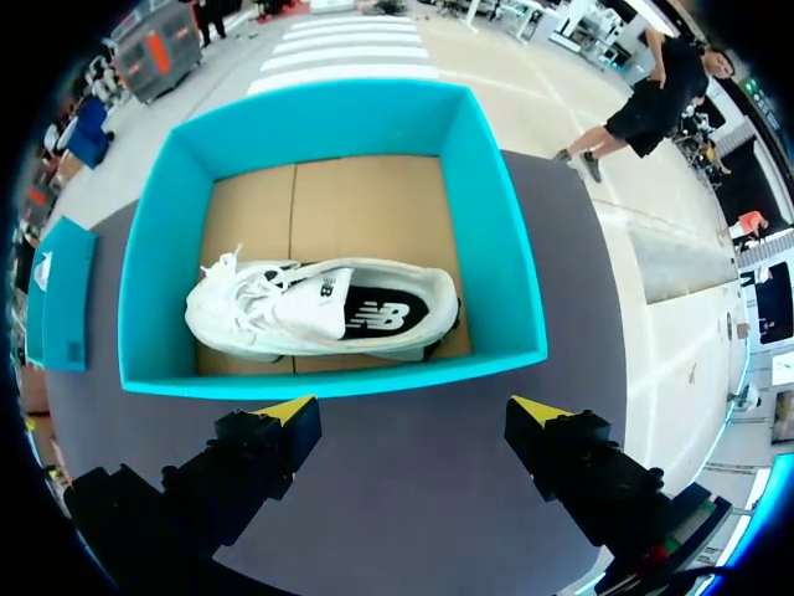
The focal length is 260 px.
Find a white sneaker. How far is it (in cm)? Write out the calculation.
Position in the image: (263, 311)
Edge pixels: (318, 354), (326, 261)
Span in pixels = sqrt((326 - 318)^2 + (354 - 261)^2) = 93 px
Actual span ≈ 7.2 cm
Distance = focal length * actual span / span in pixels = 260 * 7.2 / 93 = 20.1 cm
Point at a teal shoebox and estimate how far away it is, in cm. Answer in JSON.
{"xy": [307, 123], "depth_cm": 24.0}
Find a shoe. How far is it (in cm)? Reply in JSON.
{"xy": [591, 162], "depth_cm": 146.2}
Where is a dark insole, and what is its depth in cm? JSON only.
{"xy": [376, 311], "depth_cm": 25.3}
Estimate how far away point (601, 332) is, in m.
0.353
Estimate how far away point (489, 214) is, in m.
0.232
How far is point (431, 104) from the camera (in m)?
0.241
